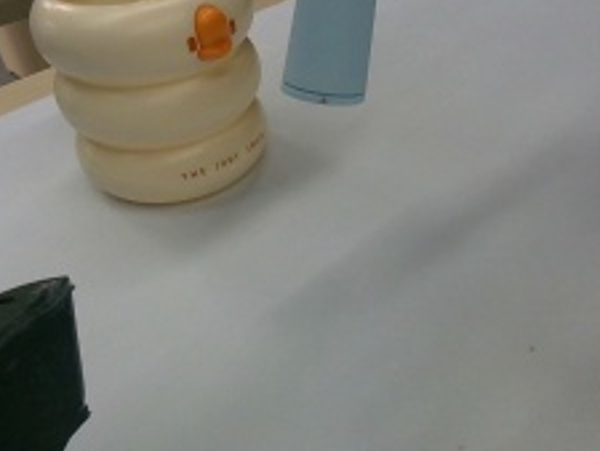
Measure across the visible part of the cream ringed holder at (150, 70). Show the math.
Actual span ≈ 9.9 cm
Edges: (54, 88), (260, 65)
Apparent span = √((260 − 54)² + (88 − 65)²) = 207 px
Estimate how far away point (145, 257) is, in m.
0.277
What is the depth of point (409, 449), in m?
0.197
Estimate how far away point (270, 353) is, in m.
0.230
